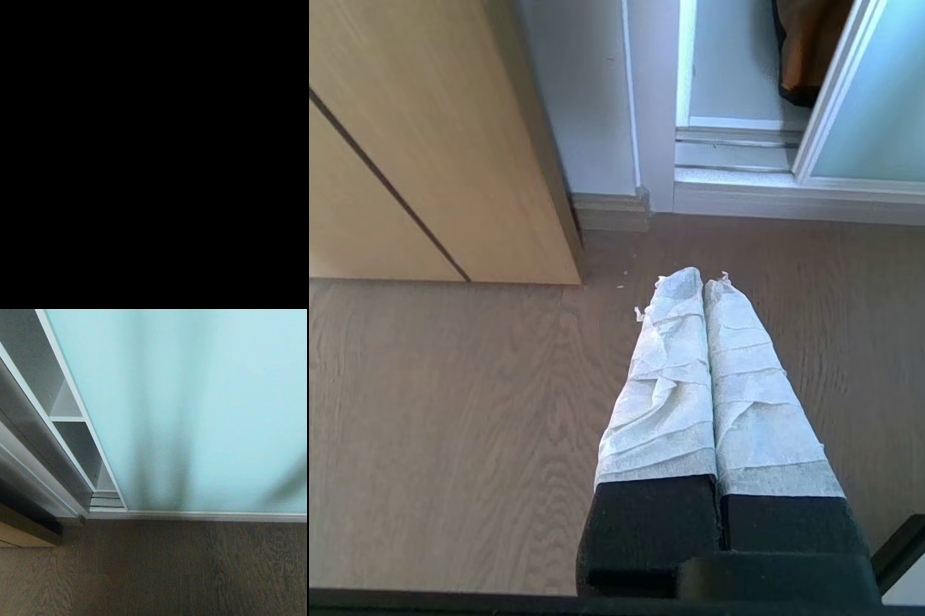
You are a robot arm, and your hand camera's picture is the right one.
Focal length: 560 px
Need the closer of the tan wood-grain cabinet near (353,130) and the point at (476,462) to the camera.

The tan wood-grain cabinet near (353,130).

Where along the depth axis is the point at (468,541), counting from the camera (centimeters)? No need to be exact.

68 cm.

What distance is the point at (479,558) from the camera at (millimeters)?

669 mm.

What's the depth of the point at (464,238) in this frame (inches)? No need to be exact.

26 in.

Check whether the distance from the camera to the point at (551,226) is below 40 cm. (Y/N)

N.

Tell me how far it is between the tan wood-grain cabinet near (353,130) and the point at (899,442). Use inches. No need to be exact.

28 in.

